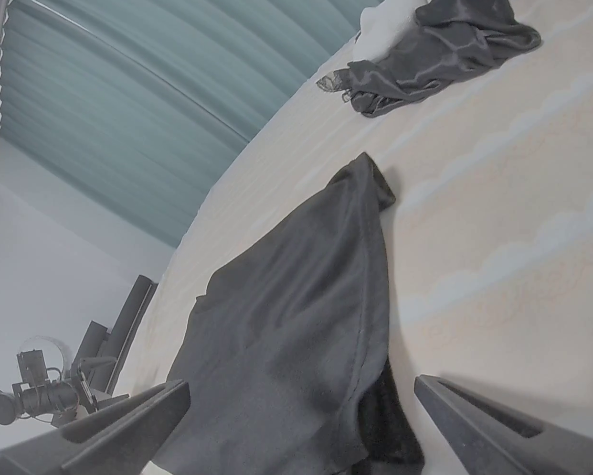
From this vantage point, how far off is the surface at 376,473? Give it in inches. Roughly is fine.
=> 3 inches
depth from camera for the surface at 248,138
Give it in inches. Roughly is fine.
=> 67 inches
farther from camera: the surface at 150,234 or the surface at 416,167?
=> The surface at 150,234
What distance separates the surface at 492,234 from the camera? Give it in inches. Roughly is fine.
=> 4 inches
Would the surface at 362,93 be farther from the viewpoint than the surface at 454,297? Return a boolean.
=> True
